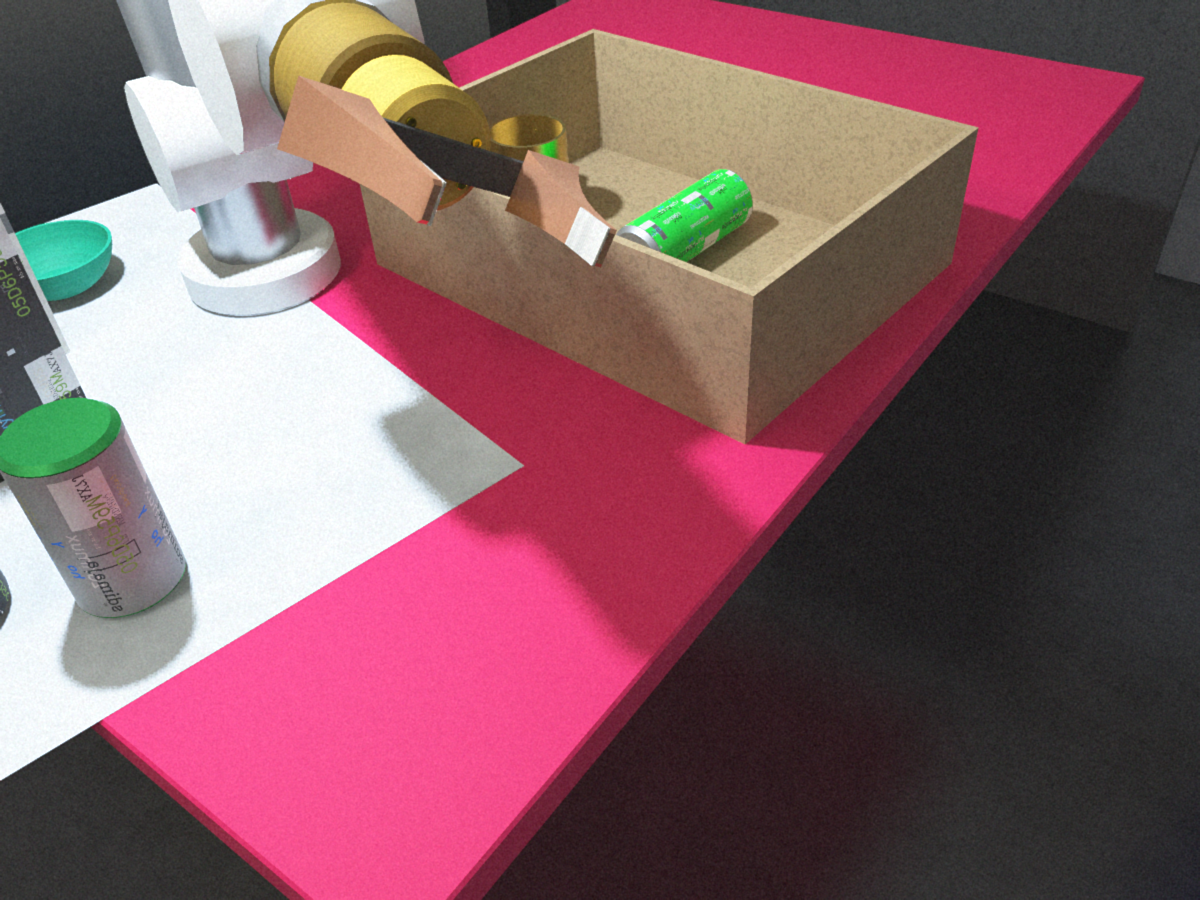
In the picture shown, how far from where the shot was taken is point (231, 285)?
837mm

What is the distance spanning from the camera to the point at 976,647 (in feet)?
4.496

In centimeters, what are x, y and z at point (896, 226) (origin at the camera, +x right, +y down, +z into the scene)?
(21.7, -16.4, 74.9)

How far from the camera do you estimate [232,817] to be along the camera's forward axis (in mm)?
511

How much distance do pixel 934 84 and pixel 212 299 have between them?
816 millimetres

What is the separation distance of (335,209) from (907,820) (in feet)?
3.041

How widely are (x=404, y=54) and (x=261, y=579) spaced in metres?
0.327

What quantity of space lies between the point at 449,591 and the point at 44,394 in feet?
1.105

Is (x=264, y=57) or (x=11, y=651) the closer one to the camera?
(x=264, y=57)

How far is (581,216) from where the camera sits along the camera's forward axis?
1.447 feet

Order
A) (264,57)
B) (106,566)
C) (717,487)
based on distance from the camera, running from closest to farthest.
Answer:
(264,57) < (106,566) < (717,487)

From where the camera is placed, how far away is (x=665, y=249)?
83.0 centimetres

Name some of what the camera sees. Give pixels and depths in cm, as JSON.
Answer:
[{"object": "bowl", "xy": [65, 254], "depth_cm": 93.2}]

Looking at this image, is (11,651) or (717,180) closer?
(11,651)

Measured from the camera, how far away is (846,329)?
75.7cm

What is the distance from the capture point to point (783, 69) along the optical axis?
121.1 centimetres

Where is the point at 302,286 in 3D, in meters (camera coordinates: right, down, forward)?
(-0.250, -0.137, 0.860)

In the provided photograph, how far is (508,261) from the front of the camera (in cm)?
77.9
